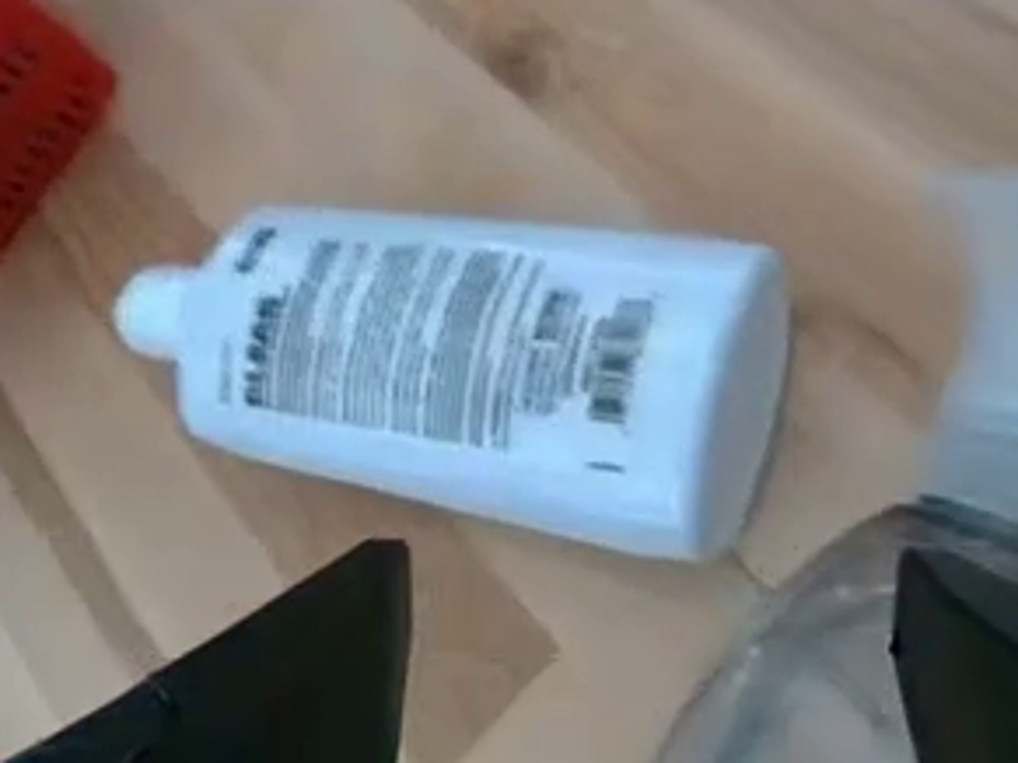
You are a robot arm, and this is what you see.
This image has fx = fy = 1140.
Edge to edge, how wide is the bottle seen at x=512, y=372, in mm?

63 mm.

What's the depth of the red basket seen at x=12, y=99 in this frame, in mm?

352 mm.

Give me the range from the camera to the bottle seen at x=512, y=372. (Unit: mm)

237 mm.

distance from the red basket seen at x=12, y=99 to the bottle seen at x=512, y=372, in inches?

8.5 in.

